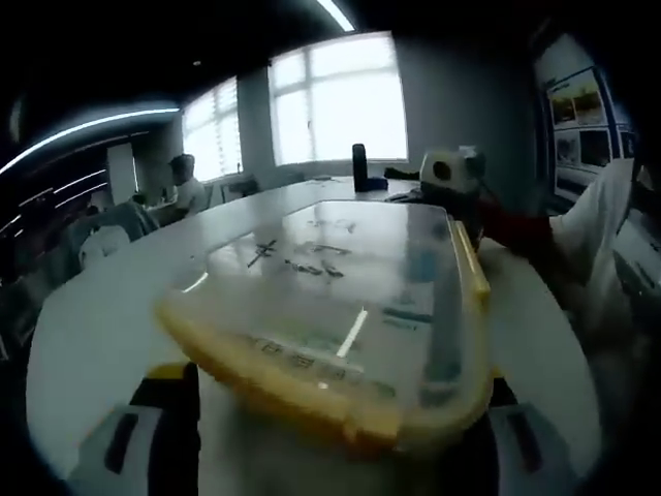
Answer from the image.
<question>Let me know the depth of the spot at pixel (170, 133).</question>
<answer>3.30 metres</answer>
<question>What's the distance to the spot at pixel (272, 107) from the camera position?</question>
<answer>2.42 metres</answer>
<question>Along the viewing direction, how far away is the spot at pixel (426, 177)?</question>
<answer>0.25 metres</answer>
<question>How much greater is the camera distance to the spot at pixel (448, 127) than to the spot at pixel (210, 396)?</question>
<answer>1.60 metres</answer>
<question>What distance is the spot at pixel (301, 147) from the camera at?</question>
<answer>2.60 metres</answer>
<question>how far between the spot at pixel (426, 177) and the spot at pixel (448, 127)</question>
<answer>2.28 metres</answer>
